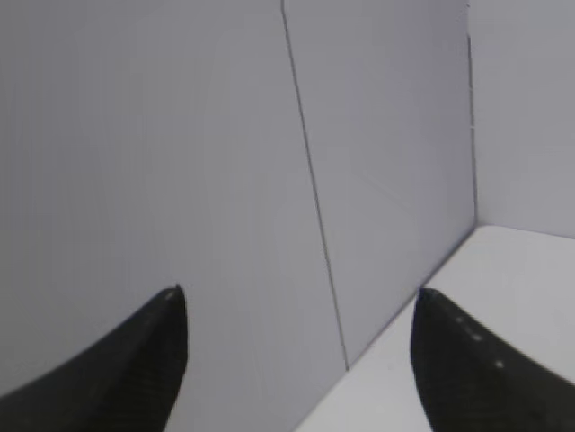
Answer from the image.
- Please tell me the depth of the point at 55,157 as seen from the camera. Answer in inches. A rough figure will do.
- 11in, roughly.
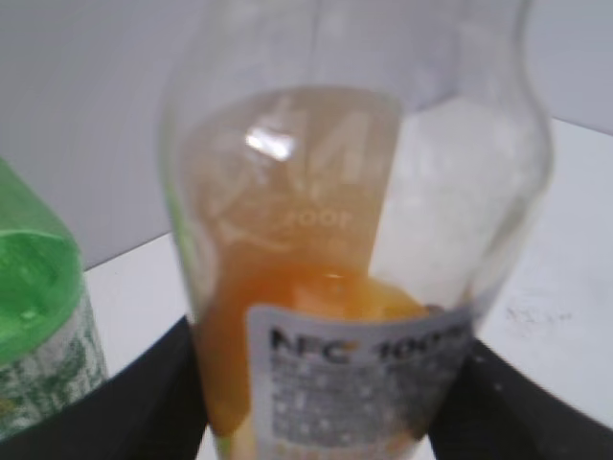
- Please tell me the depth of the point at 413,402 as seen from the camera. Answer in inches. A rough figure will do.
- 3in, roughly.
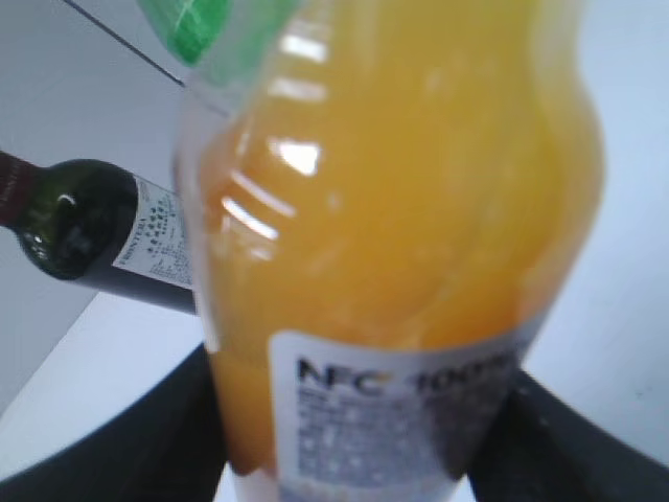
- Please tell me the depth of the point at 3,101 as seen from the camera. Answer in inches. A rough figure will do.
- 14in, roughly.
